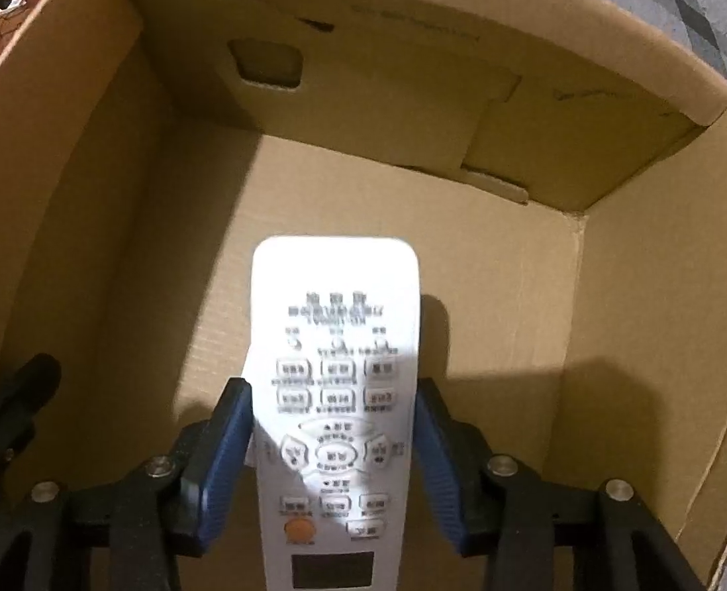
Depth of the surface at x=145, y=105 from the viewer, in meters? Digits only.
0.141
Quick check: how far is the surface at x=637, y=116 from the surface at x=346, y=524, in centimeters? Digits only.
16.2
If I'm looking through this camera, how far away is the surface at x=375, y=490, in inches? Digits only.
4.4
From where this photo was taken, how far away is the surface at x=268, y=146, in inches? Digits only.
7.0
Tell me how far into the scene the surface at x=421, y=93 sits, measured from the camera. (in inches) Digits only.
5.3
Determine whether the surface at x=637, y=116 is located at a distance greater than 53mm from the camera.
yes
